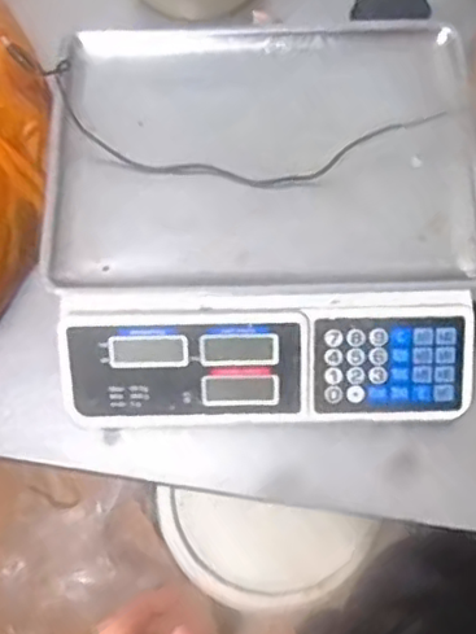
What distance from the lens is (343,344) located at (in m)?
0.59

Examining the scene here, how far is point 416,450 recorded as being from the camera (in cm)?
61.1

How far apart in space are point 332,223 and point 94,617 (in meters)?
0.82

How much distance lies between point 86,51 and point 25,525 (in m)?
0.86

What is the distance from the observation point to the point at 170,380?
599 millimetres

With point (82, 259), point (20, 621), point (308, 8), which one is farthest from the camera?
point (20, 621)

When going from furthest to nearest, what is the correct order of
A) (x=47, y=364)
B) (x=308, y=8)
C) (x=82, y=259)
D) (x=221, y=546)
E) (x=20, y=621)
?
(x=20, y=621) → (x=221, y=546) → (x=308, y=8) → (x=47, y=364) → (x=82, y=259)

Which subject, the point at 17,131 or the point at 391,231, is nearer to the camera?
the point at 391,231

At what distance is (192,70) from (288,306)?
0.22 m

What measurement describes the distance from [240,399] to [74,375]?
0.436 ft

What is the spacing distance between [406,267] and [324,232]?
0.07 m

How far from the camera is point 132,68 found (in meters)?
0.63

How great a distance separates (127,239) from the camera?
58.6 cm

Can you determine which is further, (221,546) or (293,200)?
(221,546)

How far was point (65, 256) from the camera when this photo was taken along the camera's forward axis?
1.887 feet

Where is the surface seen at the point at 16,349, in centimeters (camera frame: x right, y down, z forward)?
(-18.9, 2.7, 65.0)

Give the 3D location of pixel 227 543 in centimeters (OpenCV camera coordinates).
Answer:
(-1.3, 30.4, 102.1)

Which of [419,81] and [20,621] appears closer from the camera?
[419,81]

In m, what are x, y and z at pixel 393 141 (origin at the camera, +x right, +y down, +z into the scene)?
(0.125, -0.140, 0.598)

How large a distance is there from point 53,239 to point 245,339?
0.17 meters

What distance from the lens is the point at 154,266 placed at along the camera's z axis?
0.58m

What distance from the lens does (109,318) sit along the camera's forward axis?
1.918 ft

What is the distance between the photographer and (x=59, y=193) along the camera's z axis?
0.59 meters
